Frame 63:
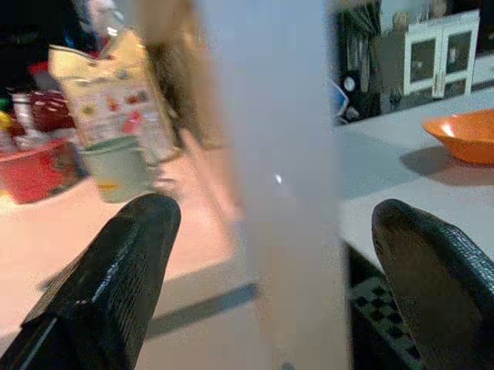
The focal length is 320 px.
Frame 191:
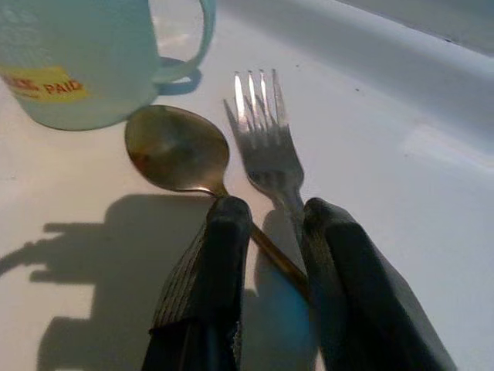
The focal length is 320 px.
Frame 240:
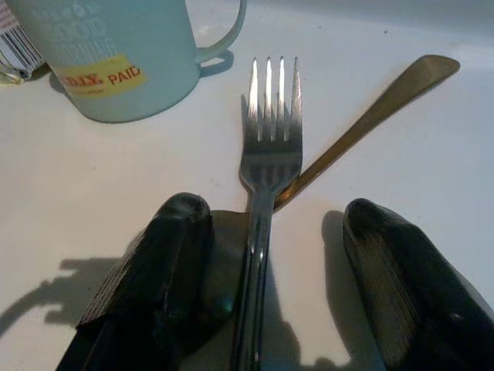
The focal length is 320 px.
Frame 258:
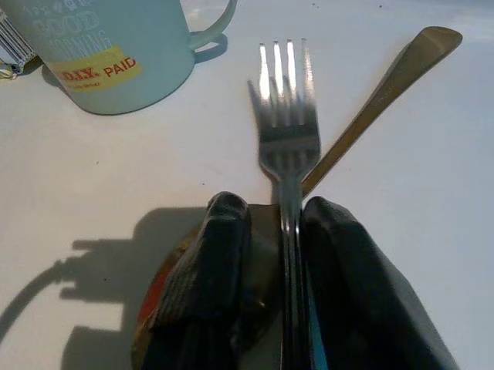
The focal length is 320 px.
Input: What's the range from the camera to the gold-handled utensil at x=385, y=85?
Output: roughly 15.3 centimeters
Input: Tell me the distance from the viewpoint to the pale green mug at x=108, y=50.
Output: roughly 14.0 centimeters
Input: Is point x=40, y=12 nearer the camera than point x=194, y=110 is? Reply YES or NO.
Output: YES
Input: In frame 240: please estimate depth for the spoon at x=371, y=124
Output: roughly 14.2 centimeters
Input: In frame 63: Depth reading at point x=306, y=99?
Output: roughly 24.5 centimeters
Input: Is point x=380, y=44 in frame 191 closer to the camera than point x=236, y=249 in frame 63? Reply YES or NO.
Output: YES
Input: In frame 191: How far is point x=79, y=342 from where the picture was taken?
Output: roughly 10.7 centimeters
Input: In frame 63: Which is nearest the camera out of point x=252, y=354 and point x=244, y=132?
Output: point x=244, y=132
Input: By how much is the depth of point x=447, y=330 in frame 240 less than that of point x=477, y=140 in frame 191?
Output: 9.9 centimeters
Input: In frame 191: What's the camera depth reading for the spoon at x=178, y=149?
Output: roughly 14.8 centimeters
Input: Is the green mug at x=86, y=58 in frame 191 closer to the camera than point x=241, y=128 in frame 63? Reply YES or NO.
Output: YES
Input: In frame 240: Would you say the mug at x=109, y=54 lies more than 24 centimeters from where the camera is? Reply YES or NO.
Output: NO
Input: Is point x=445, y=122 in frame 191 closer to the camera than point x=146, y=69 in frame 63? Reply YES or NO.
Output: YES
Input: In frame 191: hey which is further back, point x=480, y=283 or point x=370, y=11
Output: point x=370, y=11
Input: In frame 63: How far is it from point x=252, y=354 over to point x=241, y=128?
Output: roughly 24.3 centimeters
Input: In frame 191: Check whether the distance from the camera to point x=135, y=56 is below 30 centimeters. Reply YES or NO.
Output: YES
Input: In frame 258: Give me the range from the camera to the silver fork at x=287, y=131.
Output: roughly 14.3 centimeters
